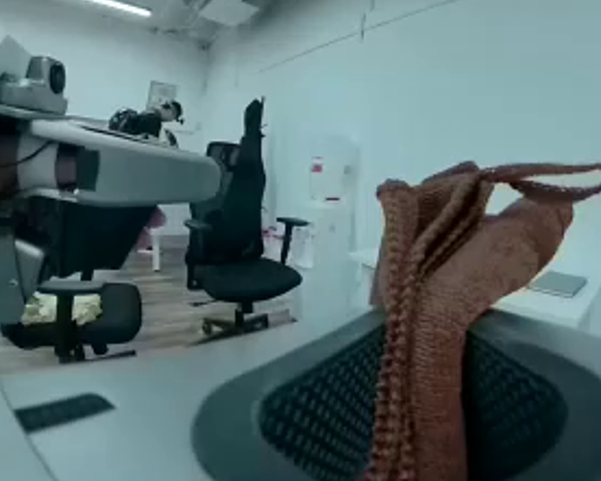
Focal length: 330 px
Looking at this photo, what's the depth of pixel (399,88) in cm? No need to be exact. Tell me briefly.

188 cm.

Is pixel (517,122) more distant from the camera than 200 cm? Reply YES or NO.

NO.

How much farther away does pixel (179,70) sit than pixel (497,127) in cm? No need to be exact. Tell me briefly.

458 cm behind.

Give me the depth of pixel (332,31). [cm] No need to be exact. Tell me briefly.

I'd say 254 cm.

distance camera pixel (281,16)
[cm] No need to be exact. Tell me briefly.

Around 346 cm.

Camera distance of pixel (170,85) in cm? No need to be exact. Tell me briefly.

Approximately 590 cm.

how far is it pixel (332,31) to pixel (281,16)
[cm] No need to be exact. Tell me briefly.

Approximately 134 cm.

